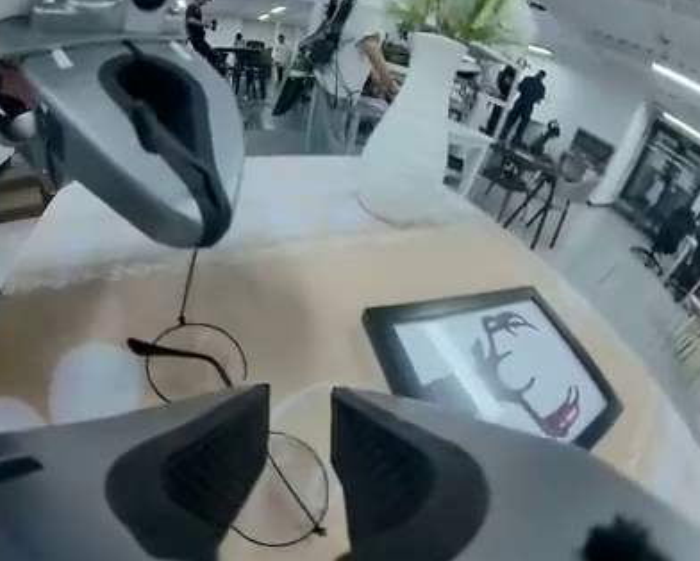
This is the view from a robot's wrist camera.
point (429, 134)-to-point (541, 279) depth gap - 50mm
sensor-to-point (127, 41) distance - 69mm
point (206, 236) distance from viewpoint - 84mm
